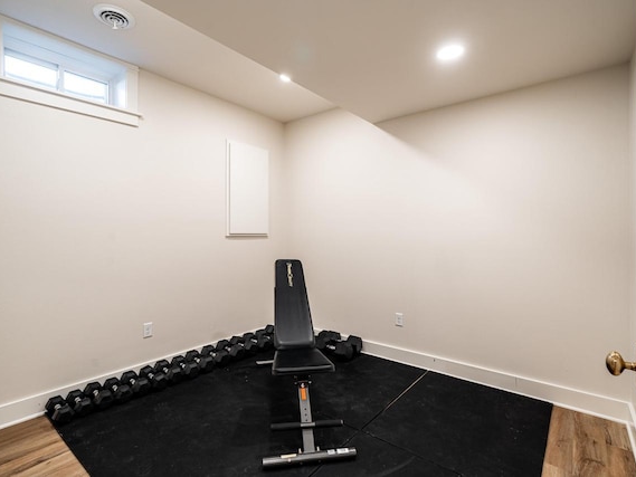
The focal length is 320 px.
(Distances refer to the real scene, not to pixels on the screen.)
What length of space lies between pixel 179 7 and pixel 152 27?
0.79 m

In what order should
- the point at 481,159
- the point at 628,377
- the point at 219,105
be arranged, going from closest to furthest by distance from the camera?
the point at 628,377 < the point at 481,159 < the point at 219,105

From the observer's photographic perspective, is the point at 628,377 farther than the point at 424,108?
No

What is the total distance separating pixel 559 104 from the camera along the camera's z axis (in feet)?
7.85

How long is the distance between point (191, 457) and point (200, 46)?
274cm

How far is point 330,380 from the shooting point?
8.97ft

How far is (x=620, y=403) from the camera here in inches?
85.8

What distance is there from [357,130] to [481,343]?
235 centimetres

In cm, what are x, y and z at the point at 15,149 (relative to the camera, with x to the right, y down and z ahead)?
(-201, -59, 209)

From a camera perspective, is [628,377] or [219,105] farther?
[219,105]

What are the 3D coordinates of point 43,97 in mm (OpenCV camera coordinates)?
(-1903, -974, 2183)

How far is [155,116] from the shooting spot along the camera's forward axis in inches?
112

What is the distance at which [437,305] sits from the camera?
2.96m

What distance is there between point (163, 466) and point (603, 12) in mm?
3275

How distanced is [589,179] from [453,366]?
1770 millimetres

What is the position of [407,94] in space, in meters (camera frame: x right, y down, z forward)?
(0.72, -1.17, 2.64)

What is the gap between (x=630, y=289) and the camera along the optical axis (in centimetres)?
214

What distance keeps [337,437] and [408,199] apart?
2095mm

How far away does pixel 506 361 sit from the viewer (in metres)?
2.61

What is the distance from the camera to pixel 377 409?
228 cm

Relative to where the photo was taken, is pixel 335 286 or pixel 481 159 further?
pixel 335 286

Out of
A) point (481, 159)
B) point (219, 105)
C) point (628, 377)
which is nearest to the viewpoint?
point (628, 377)

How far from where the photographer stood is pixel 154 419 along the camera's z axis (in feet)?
6.98
